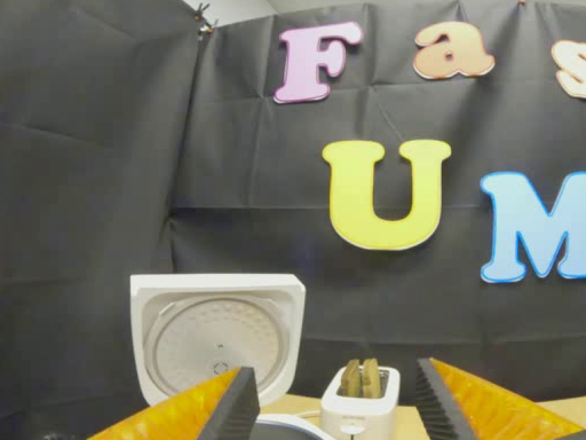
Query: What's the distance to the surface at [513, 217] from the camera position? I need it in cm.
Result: 85 cm
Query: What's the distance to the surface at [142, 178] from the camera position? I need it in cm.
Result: 116 cm
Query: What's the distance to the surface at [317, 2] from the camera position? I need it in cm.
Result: 282 cm
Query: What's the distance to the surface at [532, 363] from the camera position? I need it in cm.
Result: 77 cm
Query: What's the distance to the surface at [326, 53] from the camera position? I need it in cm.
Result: 118 cm
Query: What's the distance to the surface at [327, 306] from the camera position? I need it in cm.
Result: 101 cm
